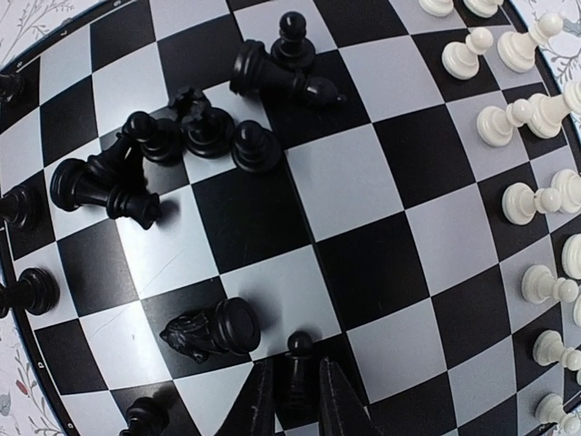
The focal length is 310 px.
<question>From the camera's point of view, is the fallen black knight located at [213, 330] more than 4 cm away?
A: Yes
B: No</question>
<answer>A</answer>
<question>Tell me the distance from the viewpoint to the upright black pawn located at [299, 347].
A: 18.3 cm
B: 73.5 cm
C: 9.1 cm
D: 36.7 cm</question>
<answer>C</answer>
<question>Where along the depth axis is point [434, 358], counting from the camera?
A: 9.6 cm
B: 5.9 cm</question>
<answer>A</answer>
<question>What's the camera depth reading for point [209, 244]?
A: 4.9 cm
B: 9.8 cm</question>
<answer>B</answer>
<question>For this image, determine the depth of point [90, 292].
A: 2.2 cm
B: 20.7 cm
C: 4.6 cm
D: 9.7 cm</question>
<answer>D</answer>
